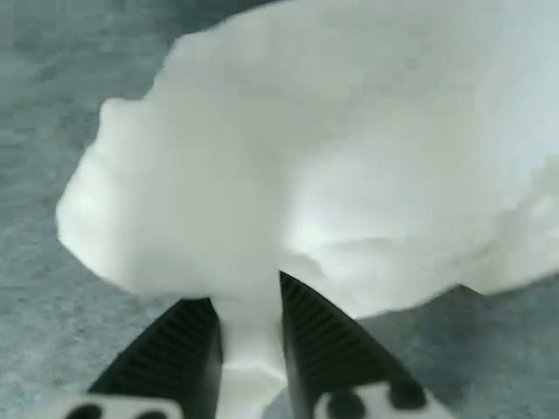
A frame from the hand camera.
1. The point at [214, 299] is it farther from camera than the point at [518, 291]?
no
2. Camera-to-point at [38, 115] range (inches)? Roughly is fine.
6 in
3. Say which is more distant from the camera: the point at [203, 360] or the point at [497, 291].
the point at [497, 291]
4. depth of the point at [69, 140]
I need it in inches. Roughly is fine.
6 in
